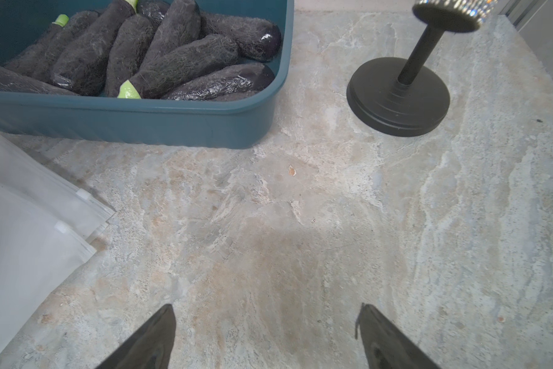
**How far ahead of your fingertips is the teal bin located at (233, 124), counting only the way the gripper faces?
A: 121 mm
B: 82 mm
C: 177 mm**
A

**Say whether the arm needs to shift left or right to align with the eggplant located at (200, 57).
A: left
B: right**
A

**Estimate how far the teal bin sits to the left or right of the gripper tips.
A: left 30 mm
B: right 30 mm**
A

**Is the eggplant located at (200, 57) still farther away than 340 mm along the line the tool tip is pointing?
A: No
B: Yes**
A

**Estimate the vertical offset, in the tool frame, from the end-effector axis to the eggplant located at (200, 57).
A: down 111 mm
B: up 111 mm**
B

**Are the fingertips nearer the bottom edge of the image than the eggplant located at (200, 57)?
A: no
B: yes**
B

